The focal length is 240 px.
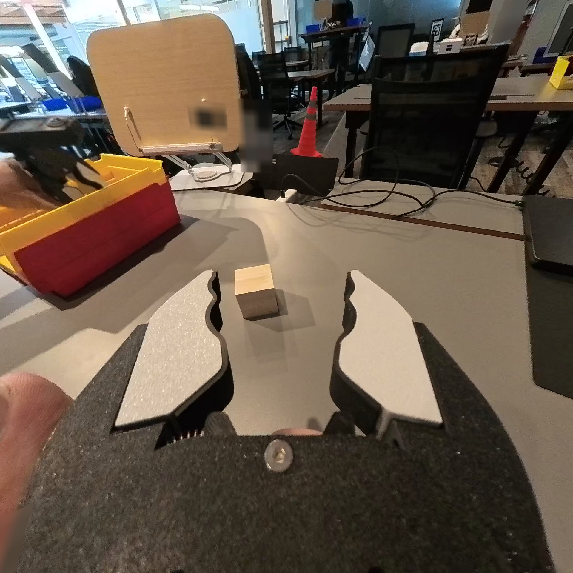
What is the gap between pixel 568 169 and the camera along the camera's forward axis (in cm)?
222.7

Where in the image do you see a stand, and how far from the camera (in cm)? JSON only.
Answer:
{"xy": [164, 84], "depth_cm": 53.8}

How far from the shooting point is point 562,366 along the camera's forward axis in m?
0.254

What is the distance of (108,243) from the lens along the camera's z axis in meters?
0.431

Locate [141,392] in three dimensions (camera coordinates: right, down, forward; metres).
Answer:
(-0.040, 0.029, 0.066)

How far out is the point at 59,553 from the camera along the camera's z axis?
1.55 inches

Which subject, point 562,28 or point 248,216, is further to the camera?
point 562,28

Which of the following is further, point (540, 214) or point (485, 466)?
point (540, 214)

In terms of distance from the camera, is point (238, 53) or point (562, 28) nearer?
point (562, 28)

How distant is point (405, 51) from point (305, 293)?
95.23 inches

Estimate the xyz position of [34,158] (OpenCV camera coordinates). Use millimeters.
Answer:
(-380, -193, 362)

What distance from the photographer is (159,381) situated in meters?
0.069

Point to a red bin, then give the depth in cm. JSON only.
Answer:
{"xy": [99, 235], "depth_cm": 41.4}

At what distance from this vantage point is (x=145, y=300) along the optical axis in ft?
1.268

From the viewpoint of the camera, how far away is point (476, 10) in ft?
11.543

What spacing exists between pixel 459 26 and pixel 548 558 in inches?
238.49

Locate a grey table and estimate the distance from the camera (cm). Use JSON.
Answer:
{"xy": [403, 279], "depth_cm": 36.8}

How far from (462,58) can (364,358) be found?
1.264 meters

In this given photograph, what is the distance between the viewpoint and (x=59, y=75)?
2.453 metres

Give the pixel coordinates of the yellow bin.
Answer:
(130, 173)
